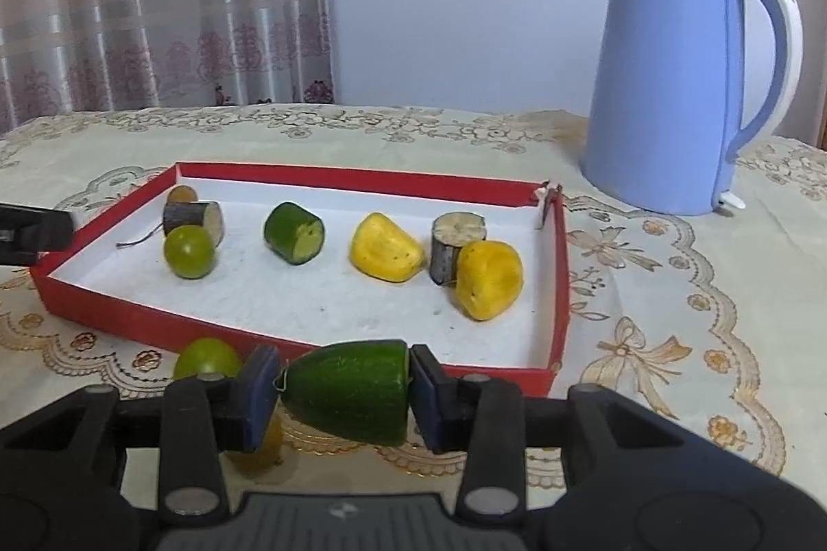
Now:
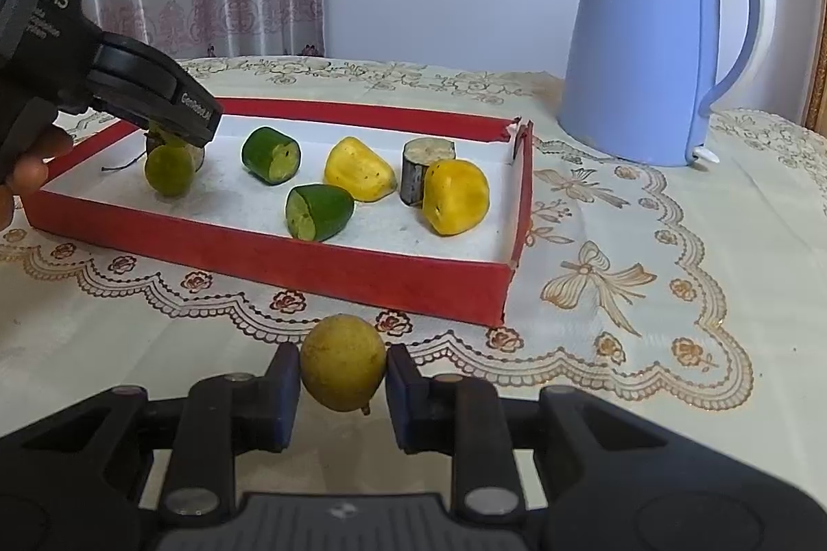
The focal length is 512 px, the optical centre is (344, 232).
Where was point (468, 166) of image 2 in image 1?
[502, 247]
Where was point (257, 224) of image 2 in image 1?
[284, 308]
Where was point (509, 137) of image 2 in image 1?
[537, 201]
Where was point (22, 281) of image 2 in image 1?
[43, 376]
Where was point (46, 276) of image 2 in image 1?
[67, 371]
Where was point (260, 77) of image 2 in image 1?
[273, 129]
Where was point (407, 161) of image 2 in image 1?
[437, 241]
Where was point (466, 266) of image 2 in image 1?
[511, 371]
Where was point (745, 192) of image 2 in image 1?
[772, 237]
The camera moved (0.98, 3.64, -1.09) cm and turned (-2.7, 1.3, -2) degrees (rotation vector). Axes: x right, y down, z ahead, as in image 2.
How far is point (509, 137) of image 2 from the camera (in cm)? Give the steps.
In image 1: (537, 201)
Lens distortion: too large to triangulate
Estimated depth ≈ 36.2 cm
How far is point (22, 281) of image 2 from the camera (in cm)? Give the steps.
In image 1: (43, 376)
Lens distortion: too large to triangulate
Estimated depth ≈ 26.1 cm
